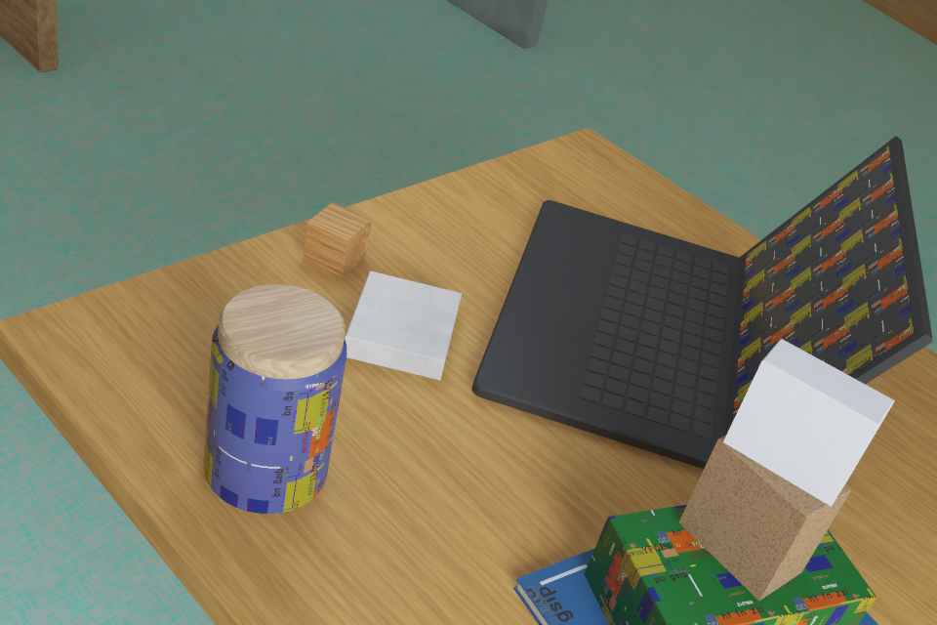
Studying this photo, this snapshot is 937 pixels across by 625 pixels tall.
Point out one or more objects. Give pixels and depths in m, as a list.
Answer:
- cube (337, 239): 0.960 m
- box (755, 520): 0.669 m

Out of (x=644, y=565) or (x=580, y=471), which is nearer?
(x=644, y=565)

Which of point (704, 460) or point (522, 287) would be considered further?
point (522, 287)

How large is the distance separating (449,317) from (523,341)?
0.067 metres

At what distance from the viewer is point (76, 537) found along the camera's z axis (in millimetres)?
1443

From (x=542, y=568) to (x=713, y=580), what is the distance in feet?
0.397

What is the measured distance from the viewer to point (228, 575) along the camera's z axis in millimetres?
712

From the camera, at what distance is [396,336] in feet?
2.942

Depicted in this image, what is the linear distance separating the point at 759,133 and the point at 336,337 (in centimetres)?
228.9

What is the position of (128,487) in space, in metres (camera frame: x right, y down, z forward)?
(-0.233, 0.120, 0.753)

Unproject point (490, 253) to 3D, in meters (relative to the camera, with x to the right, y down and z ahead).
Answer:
(0.021, -0.057, 1.054)

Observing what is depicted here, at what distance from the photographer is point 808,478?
0.647m

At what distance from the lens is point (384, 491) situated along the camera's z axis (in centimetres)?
79.4

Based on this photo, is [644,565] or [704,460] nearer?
[644,565]

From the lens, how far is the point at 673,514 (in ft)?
2.396

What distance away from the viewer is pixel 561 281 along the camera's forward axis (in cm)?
102.0

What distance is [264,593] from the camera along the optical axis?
0.707m

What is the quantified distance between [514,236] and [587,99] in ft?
5.701
